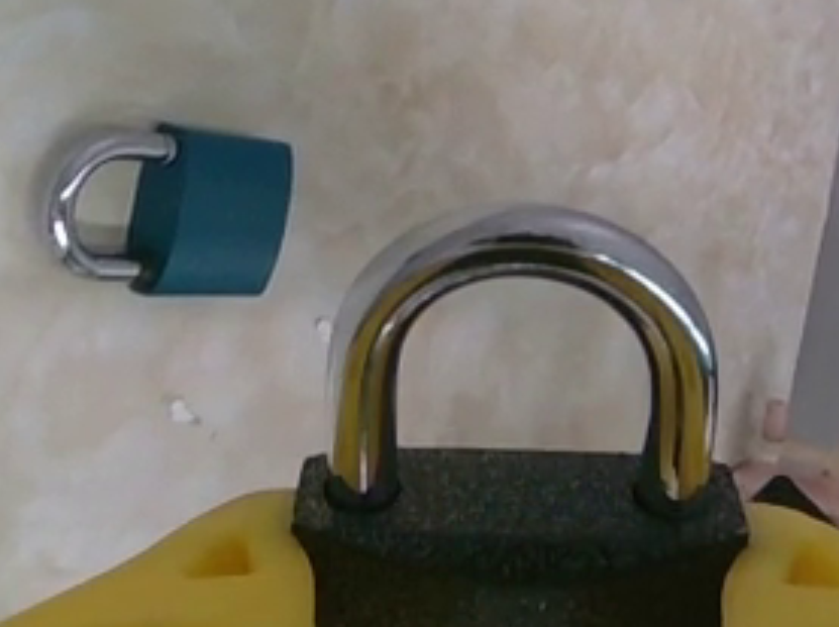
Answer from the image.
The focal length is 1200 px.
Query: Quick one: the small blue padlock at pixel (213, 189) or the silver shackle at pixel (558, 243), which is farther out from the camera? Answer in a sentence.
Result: From the camera's viewpoint, the farther of the silver shackle at pixel (558, 243) and the small blue padlock at pixel (213, 189) is the small blue padlock.
